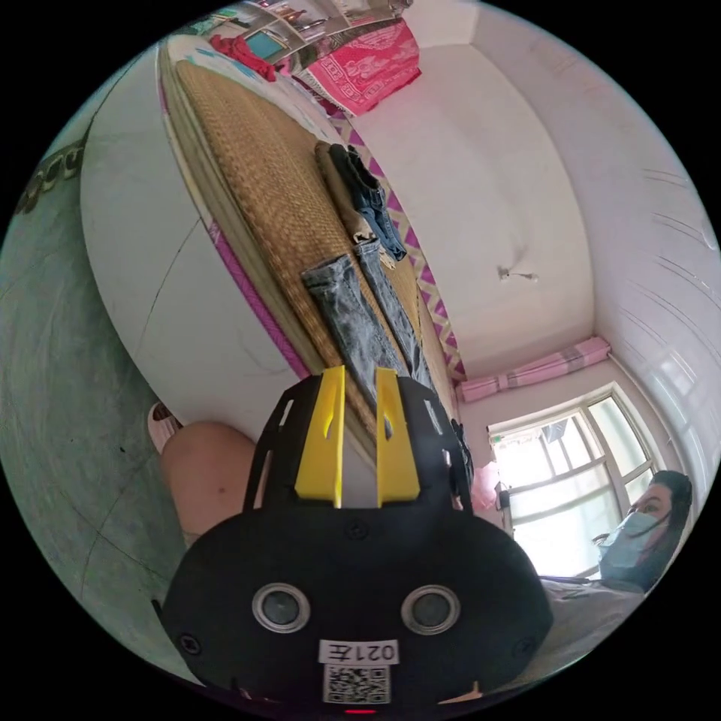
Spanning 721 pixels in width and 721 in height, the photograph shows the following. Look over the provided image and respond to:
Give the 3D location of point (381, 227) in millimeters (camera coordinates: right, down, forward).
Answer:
(89, -674, 896)

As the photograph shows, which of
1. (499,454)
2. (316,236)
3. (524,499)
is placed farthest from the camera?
(499,454)

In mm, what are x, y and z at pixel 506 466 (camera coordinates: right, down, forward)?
(2389, 1638, 2845)

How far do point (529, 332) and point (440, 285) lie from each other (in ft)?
6.57

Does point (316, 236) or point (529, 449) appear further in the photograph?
point (529, 449)

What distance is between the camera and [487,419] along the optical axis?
3403mm

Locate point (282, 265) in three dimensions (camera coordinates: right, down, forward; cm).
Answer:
(-15.3, -19.4, 36.5)

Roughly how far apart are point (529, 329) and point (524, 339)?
0.24 m

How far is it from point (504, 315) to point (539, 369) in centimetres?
121.3

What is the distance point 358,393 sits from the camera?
47.9cm

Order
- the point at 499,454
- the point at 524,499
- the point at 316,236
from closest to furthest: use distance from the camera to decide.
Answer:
the point at 316,236 → the point at 524,499 → the point at 499,454

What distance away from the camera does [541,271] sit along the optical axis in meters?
2.65

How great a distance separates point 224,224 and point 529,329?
4561mm

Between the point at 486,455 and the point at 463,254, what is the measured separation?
10.873 feet

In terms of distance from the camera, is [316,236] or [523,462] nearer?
[316,236]

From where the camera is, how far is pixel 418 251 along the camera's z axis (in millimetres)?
3149

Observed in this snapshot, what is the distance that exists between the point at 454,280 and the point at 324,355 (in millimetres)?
3604

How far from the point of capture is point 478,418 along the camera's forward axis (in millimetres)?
3516

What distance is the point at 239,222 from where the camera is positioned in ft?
0.98

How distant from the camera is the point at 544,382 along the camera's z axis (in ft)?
10.26

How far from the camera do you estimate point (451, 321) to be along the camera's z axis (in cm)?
368.6

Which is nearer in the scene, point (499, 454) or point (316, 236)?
point (316, 236)

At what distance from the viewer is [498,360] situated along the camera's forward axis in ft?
12.47
